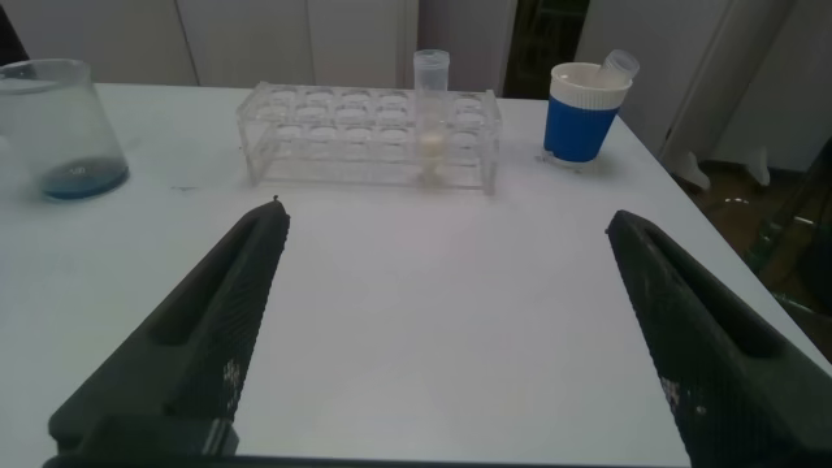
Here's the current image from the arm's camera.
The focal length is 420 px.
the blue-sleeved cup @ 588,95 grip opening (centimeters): 6.3
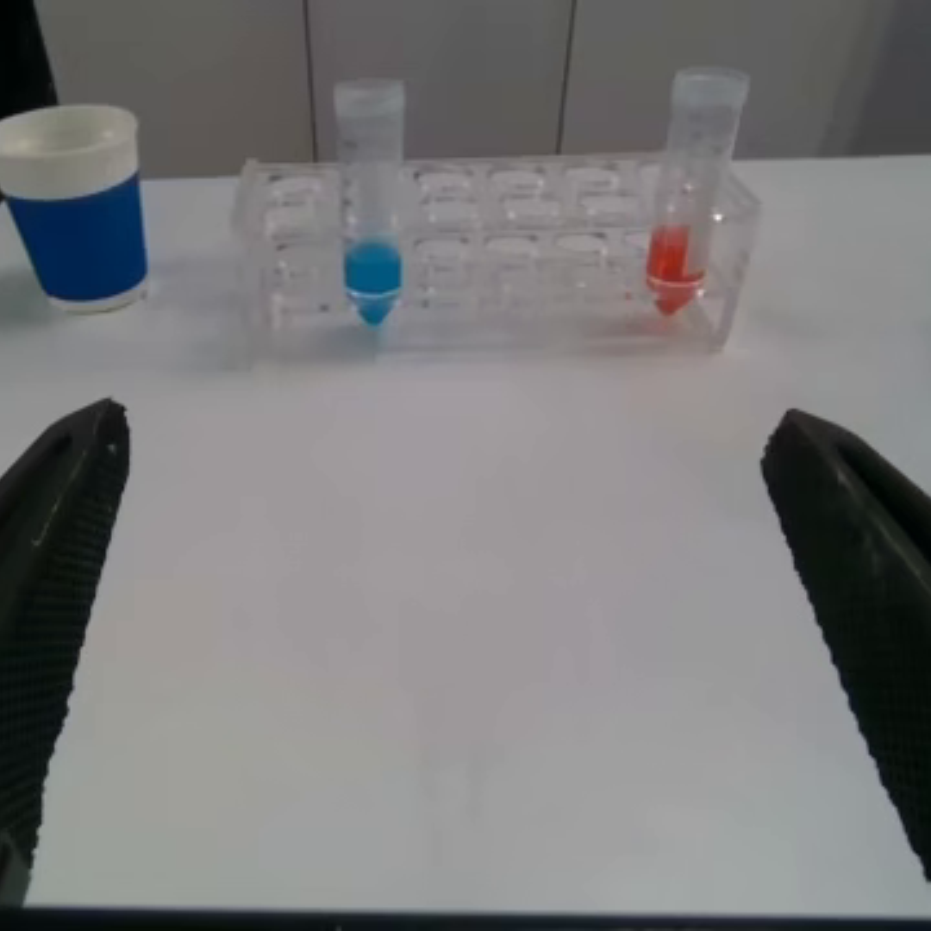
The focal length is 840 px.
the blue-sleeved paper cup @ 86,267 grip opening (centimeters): 6.3
